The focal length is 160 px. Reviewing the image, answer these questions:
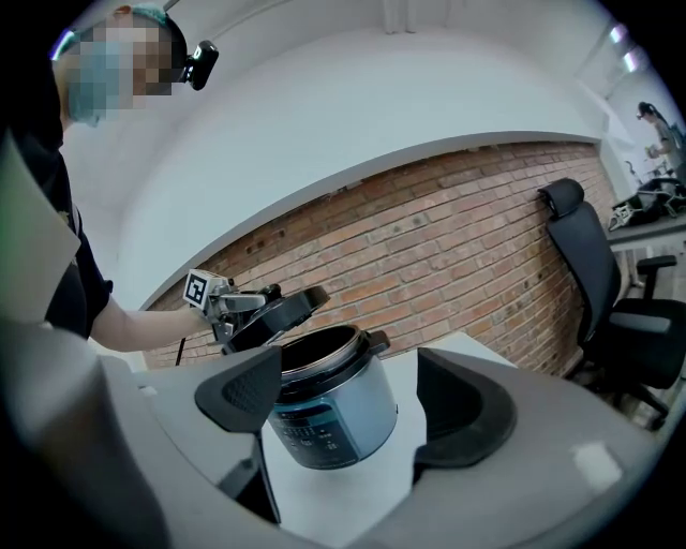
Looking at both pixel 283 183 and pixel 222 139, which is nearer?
pixel 283 183

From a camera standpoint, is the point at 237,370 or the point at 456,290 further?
the point at 456,290

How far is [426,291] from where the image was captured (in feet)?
1.823

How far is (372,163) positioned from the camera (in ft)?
1.643

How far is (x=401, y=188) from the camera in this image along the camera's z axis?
59.0 cm

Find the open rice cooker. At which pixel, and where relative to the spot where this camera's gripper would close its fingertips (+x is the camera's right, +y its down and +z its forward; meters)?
[327, 414], offset (-0.016, 0.135, 0.064)

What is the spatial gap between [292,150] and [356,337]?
2.211ft

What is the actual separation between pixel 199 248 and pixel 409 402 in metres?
0.959

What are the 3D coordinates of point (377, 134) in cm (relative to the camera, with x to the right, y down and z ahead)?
(11.7, -48.5, 47.3)

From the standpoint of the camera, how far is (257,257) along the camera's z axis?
688 mm

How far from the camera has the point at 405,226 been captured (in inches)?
22.88

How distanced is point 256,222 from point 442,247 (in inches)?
29.03

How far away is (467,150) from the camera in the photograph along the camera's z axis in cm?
53.9

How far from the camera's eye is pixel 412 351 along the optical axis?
542 mm

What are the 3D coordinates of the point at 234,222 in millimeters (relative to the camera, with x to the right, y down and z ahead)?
(-442, -191, 558)

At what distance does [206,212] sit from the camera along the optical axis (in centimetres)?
59.8

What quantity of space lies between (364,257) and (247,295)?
0.429 m

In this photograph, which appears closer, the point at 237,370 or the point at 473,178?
the point at 237,370
